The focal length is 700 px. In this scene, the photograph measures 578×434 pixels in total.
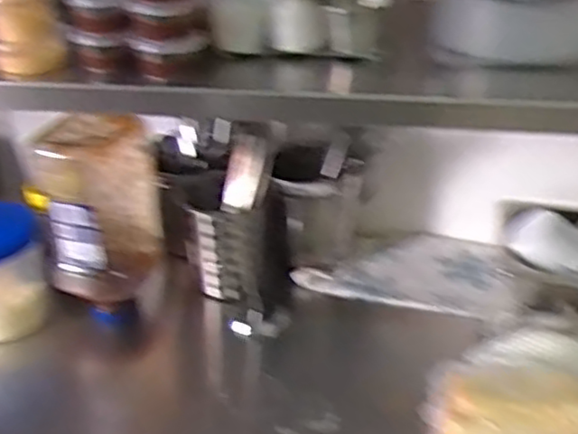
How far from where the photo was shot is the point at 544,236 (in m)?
0.772

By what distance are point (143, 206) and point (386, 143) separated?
0.291m

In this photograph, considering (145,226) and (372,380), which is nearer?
(145,226)

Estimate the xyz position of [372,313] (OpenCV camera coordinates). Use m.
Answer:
(0.097, 0.111, 0.814)

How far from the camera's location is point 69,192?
0.718 metres

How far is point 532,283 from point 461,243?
175 millimetres

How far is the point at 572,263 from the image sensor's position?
0.757m

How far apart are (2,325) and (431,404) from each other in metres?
0.459

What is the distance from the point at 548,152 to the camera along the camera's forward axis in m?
0.861

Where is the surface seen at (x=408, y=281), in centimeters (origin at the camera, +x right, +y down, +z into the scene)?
(14.2, 7.7, 83.5)

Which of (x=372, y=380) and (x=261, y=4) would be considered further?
(x=372, y=380)

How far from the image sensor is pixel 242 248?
0.782m

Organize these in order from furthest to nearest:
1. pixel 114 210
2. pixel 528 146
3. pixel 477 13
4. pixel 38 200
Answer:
pixel 528 146, pixel 38 200, pixel 114 210, pixel 477 13

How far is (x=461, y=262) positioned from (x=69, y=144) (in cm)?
49.1

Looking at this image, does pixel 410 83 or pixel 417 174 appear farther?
pixel 417 174

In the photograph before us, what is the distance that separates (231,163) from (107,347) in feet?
0.846

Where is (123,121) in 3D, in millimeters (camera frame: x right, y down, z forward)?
(-165, -95, 693)

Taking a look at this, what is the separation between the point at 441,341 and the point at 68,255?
408 mm

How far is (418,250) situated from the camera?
0.899m

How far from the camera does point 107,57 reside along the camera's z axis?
56.8cm

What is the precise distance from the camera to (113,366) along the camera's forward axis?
79.9 cm

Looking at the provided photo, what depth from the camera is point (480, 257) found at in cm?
89.3

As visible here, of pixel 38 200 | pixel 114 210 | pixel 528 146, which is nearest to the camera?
pixel 114 210
